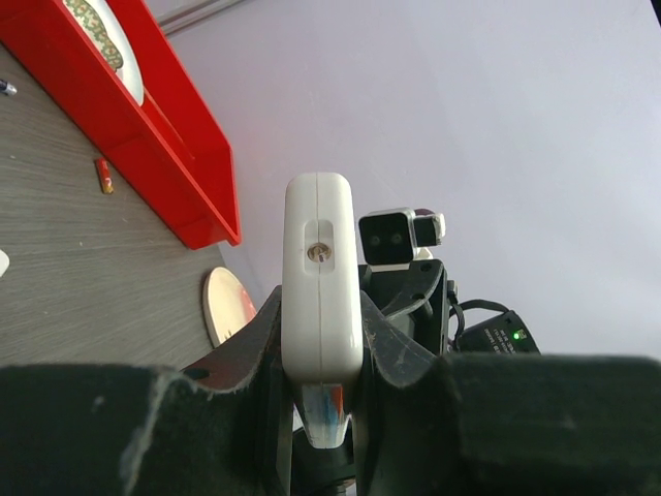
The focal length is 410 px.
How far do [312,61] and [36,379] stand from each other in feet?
2.739

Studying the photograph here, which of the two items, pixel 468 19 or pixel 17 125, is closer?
pixel 17 125

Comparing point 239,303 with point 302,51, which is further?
point 302,51

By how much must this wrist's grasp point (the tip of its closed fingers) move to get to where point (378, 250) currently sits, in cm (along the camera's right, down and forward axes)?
(4.1, -1.8, 17.4)

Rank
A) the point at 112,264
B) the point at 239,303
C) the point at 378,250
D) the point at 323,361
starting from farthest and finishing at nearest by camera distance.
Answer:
the point at 239,303 > the point at 112,264 > the point at 378,250 > the point at 323,361

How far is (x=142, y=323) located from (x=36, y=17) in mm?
305

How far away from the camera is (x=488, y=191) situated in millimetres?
767

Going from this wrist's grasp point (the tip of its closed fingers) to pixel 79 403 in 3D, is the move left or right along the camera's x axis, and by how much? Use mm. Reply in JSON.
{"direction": "left", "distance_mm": 17}

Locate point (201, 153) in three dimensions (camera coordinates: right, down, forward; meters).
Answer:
(-0.251, -0.187, 0.783)

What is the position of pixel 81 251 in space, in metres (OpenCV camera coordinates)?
(-0.237, 0.001, 0.380)

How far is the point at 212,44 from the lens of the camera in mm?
792

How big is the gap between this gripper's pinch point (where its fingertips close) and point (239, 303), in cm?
58.6

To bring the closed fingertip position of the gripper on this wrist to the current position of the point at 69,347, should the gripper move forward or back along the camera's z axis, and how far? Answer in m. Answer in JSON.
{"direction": "forward", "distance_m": 0.173}

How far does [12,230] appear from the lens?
12.34 inches

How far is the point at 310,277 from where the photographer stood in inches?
3.31

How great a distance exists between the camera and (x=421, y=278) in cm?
26.5

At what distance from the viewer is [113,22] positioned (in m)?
0.545

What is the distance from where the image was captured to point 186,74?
0.682 meters

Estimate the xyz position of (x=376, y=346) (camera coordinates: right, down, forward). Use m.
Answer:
(0.011, 0.023, 0.096)

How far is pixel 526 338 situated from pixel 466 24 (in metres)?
0.678

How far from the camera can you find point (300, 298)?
8.2 cm

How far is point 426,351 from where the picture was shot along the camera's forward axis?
3.69 inches

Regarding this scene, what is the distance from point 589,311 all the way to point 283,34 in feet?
2.598

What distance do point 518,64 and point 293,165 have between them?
1.520 feet

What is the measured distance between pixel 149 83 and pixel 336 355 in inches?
29.07

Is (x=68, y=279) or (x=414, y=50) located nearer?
(x=68, y=279)

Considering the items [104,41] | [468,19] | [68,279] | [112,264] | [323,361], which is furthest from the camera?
[468,19]
